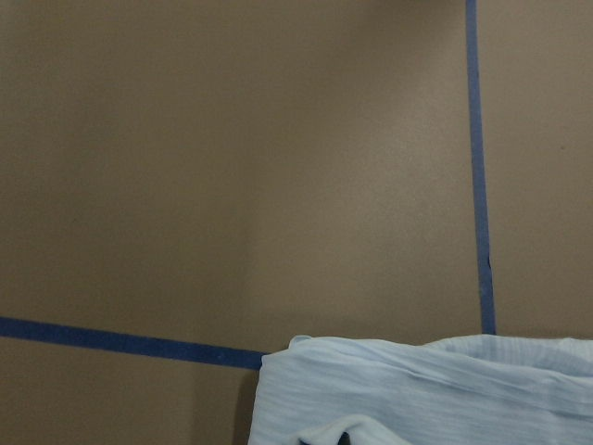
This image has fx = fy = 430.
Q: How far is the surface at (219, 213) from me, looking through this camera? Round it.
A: roughly 28 centimetres
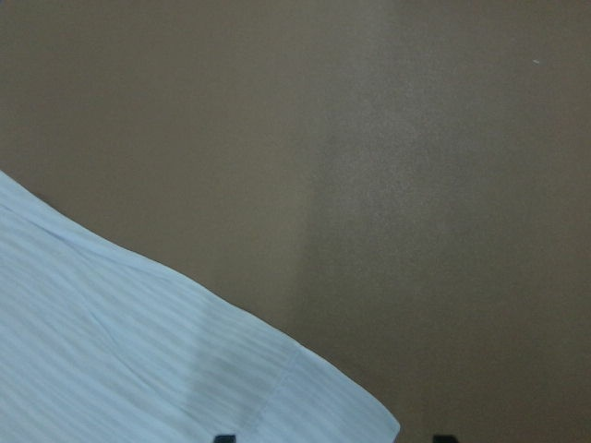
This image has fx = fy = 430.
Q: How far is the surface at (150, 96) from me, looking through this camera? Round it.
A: roughly 24 centimetres
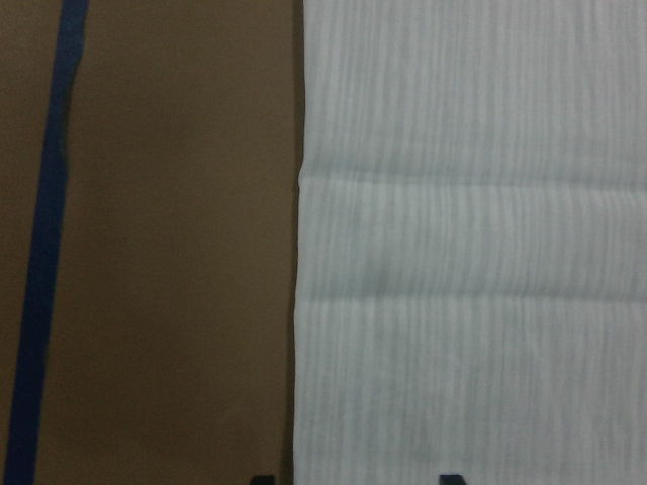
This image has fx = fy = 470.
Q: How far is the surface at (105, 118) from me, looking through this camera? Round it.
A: roughly 17 centimetres
